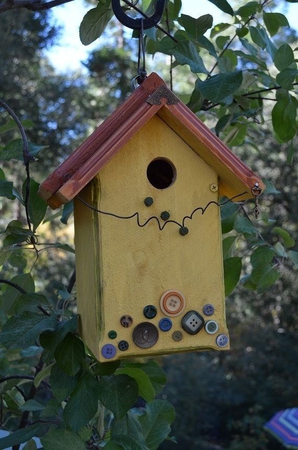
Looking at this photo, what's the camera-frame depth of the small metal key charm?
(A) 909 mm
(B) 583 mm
(A)
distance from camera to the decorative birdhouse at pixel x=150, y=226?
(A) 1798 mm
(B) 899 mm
(B)
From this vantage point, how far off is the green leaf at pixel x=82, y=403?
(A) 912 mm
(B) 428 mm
(A)
